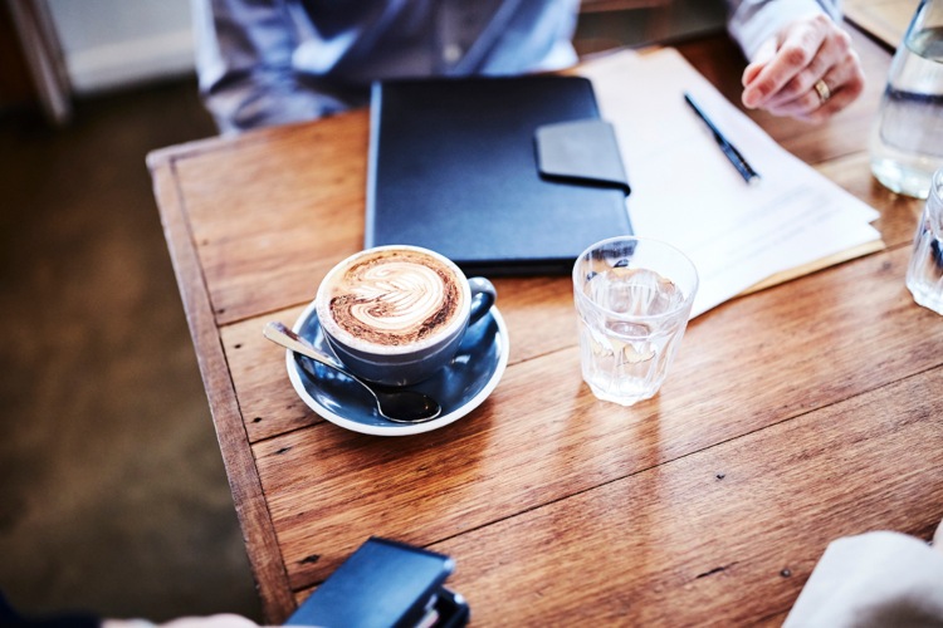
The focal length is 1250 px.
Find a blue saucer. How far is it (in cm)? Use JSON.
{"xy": [441, 386], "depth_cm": 84.7}
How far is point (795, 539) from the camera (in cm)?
76.8
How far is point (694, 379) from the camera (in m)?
0.861
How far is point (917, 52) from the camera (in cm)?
95.2
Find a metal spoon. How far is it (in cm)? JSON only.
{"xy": [384, 398], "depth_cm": 83.5}
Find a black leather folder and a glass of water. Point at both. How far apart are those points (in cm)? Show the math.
Black leather folder: at (493, 171), depth ≈ 100.0 cm
Glass of water: at (631, 314), depth ≈ 89.0 cm
Gap in the image plane ≈ 14.9 cm
Depth gap = 100.0 - 89.0 = 11.0 cm
Straight-line distance = √(gap in the image plane² + depth gap²) = √(14.9² + 11.0²) = 18.5 cm
